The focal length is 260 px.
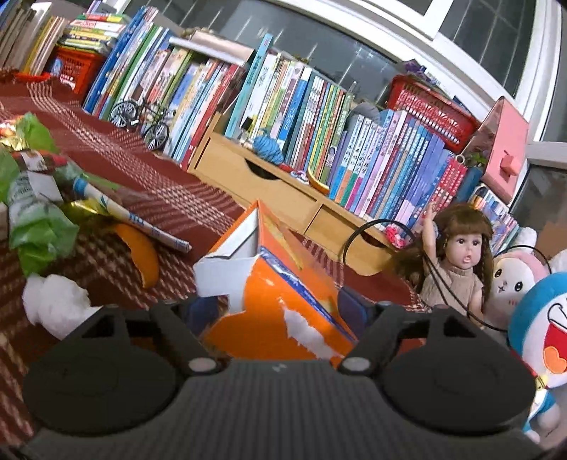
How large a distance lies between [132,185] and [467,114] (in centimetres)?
62.9

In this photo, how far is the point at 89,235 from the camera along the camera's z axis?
17.3cm

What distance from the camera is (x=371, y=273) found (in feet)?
1.567

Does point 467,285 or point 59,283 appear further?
point 467,285

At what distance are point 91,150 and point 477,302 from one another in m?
0.649

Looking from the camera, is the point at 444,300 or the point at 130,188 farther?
the point at 444,300

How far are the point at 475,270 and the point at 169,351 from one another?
45.8cm

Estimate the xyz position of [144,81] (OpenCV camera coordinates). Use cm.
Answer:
(-31.3, -33.2, 48.1)

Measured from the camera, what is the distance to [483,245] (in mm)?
340

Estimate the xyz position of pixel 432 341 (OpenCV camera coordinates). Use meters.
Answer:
(0.045, 0.034, 0.063)

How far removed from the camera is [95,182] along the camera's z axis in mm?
190

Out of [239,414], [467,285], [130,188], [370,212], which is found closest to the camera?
[239,414]

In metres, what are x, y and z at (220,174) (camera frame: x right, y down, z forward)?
(-0.115, -0.098, 0.489)

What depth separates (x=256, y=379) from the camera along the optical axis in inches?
2.02

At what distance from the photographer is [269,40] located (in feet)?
1.481

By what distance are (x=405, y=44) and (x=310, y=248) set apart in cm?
60.6

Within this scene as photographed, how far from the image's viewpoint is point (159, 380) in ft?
0.154

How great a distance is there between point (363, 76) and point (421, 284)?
597mm

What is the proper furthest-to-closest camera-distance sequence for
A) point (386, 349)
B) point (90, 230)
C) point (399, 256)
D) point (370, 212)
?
point (370, 212) → point (399, 256) → point (90, 230) → point (386, 349)

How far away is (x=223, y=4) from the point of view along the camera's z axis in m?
0.646

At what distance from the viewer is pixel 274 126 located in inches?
20.29

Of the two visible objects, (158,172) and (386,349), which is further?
(158,172)

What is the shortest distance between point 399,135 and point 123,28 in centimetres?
68.0
